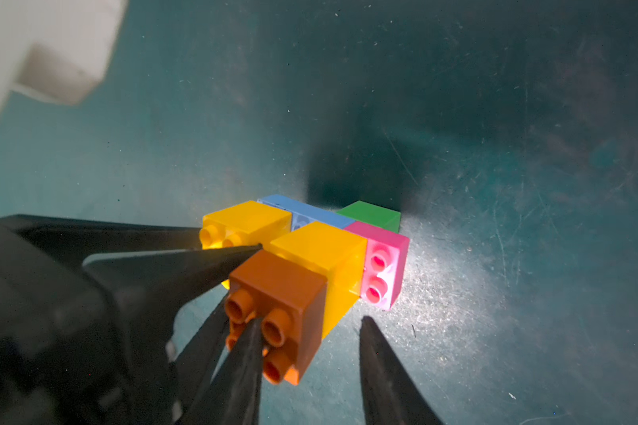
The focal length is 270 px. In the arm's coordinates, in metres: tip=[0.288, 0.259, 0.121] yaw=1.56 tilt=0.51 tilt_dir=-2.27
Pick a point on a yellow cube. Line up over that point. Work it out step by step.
Yellow cube: at (328, 250)
Going straight down, the gripper lands at: (304, 335)
Offset right in the image ≈ 0.000 m
Offset up in the image ≈ 0.020 m
Image right, in the arm's axes = (cos(yaw), sin(yaw)) = (cos(1.56), sin(1.56)) = (0.011, 1.000)
Image up, in the arm's axes = (-sin(yaw), cos(yaw)) = (-1.000, 0.011)
Move = offset right * image right + offset up * image up = 0.000 * (0.011, 1.000) + 0.020 * (-1.000, 0.011) = (-0.020, 0.000) m
Target = tip + move = (0.288, 0.259) + (-0.020, 0.000) = (0.268, 0.259) m
Length of the move = sqrt((-0.020)^2 + 0.000^2) = 0.02000 m
Lined up to begin with (within 0.02 m)? 0.02000 >= 0.02, so no
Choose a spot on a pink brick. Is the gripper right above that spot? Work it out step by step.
Pink brick: at (387, 243)
Going straight down, the gripper lands at: (304, 335)
Offset right in the image ≈ 0.022 m
Offset up in the image ≈ 0.018 m
Image right, in the arm's axes = (cos(yaw), sin(yaw)) = (cos(1.56), sin(1.56)) = (0.011, 1.000)
Image up, in the arm's axes = (-sin(yaw), cos(yaw)) = (-1.000, 0.011)
Move = offset right * image right + offset up * image up = 0.022 * (0.011, 1.000) + 0.018 * (-1.000, 0.011) = (-0.018, 0.022) m
Target = tip + move = (0.288, 0.259) + (-0.018, 0.022) = (0.270, 0.281) m
Length of the move = sqrt((-0.018)^2 + 0.022^2) = 0.028 m
Lined up (within 0.02 m)? 0.028 >= 0.02, so no
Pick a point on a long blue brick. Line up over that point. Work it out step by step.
Long blue brick: at (307, 214)
Going straight down, the gripper lands at: (304, 335)
Offset right in the image ≈ -0.024 m
Offset up in the image ≈ 0.024 m
Image right, in the arm's axes = (cos(yaw), sin(yaw)) = (cos(1.56), sin(1.56)) = (0.011, 1.000)
Image up, in the arm's axes = (-sin(yaw), cos(yaw)) = (-1.000, 0.011)
Move = offset right * image right + offset up * image up = -0.024 * (0.011, 1.000) + 0.024 * (-1.000, 0.011) = (-0.024, -0.024) m
Target = tip + move = (0.288, 0.259) + (-0.024, -0.024) = (0.264, 0.235) m
Length of the move = sqrt((-0.024)^2 + (-0.024)^2) = 0.034 m
Lined up to begin with (within 0.02 m)? 0.034 >= 0.02, so no
